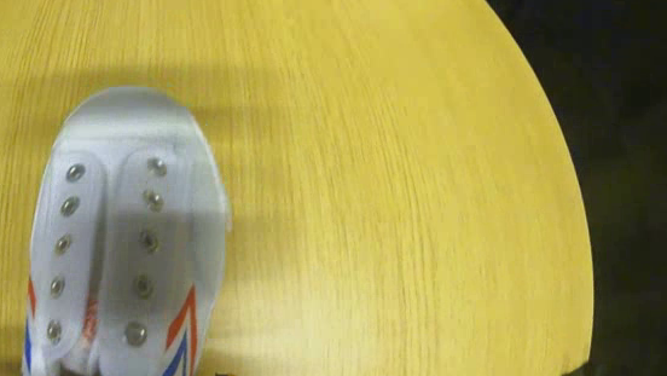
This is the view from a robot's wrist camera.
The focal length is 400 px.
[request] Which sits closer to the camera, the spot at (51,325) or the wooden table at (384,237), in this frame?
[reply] the spot at (51,325)
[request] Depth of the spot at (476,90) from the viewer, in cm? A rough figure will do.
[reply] about 33 cm
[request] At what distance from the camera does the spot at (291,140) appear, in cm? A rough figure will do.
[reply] about 24 cm
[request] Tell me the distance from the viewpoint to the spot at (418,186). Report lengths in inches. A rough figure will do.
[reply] about 10 in
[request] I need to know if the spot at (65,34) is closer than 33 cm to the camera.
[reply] yes
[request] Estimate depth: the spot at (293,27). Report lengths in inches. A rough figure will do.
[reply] about 11 in
